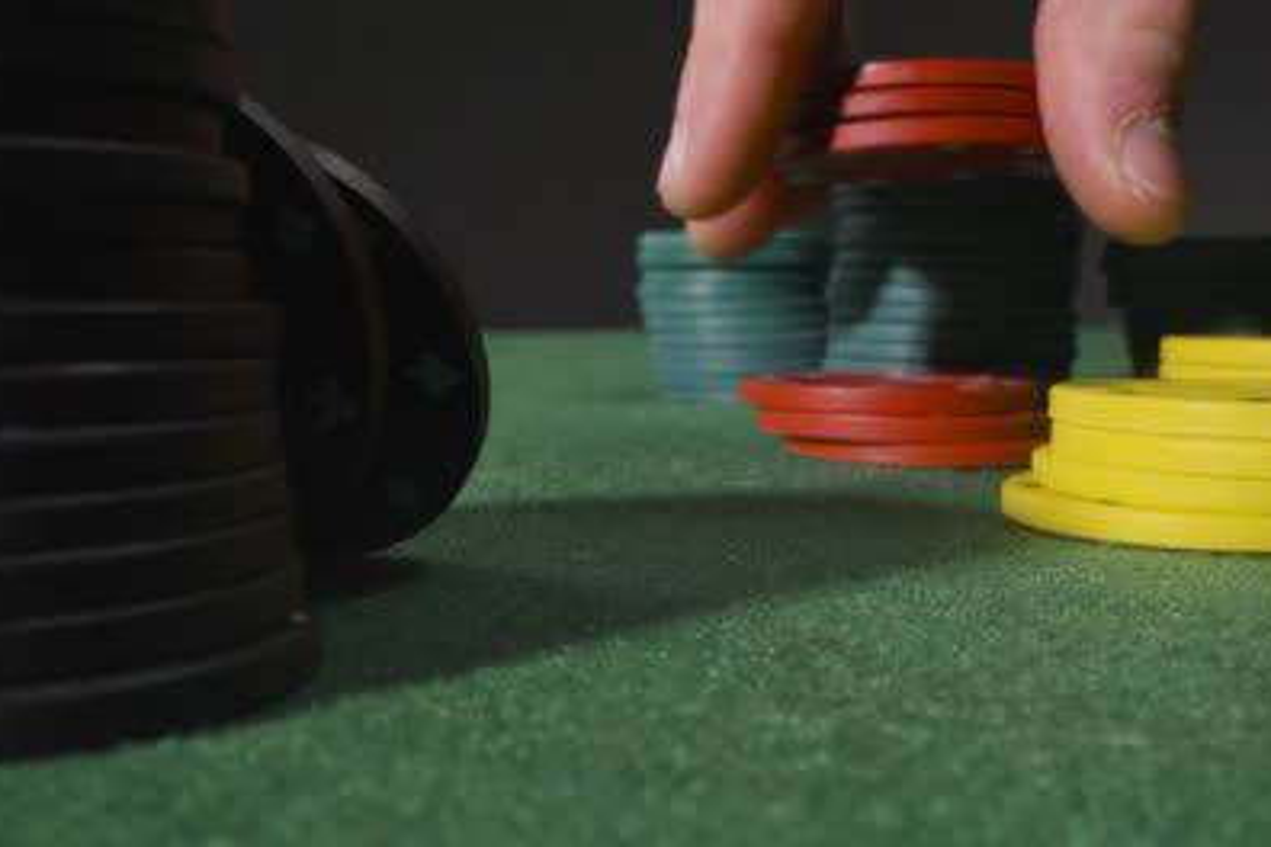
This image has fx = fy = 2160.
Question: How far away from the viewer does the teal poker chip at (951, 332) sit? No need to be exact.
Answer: 31 cm

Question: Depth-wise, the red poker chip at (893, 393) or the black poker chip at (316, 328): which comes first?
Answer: the black poker chip

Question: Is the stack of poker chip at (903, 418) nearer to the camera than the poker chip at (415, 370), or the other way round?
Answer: the poker chip

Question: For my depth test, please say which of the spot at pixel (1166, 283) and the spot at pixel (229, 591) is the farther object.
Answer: the spot at pixel (1166, 283)

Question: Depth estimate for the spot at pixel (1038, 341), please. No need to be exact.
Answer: 32 cm

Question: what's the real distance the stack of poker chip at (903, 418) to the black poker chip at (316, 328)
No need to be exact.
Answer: 11 cm

